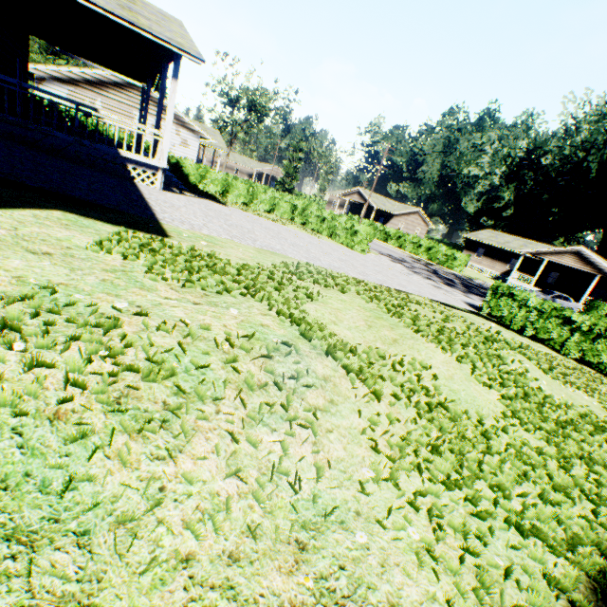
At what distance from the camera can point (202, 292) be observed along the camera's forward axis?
11.0 feet

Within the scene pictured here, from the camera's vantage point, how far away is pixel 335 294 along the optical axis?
5.05 metres

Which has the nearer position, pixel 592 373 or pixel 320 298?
pixel 320 298

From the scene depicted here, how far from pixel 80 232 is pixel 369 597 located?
465 centimetres

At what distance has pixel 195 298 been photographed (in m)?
3.18

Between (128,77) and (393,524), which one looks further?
(128,77)

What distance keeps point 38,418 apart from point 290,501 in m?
1.44

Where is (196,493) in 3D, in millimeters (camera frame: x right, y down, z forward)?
(-583, 1040, 1659)

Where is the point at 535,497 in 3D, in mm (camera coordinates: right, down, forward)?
(2030, 1698, 2656)

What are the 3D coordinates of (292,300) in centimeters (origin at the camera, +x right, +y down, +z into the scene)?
(-14, -4, 388)

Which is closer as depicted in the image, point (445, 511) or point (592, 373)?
point (445, 511)

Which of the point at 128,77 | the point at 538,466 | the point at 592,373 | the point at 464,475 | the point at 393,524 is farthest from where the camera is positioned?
the point at 128,77

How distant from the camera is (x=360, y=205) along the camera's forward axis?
60031 millimetres

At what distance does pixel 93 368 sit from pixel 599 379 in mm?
15151

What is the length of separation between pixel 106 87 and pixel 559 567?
96.4 ft

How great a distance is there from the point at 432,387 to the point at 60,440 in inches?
145

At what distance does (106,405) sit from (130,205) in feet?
20.4

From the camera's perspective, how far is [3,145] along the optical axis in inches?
290

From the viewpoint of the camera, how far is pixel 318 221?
2647 cm

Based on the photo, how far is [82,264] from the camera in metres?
3.08

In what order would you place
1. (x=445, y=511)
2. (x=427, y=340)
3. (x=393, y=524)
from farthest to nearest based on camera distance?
(x=427, y=340), (x=445, y=511), (x=393, y=524)

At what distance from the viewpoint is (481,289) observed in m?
26.1

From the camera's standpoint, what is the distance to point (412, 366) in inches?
140
